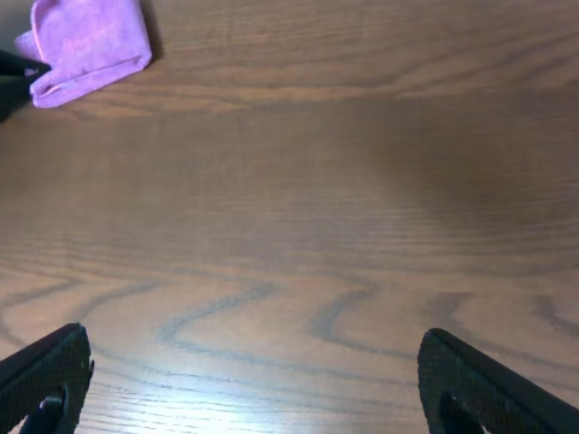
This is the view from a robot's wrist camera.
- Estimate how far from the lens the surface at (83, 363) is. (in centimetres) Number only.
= 8.9
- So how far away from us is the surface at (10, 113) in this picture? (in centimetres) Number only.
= 43.4
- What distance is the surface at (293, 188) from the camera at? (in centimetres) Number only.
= 36.8
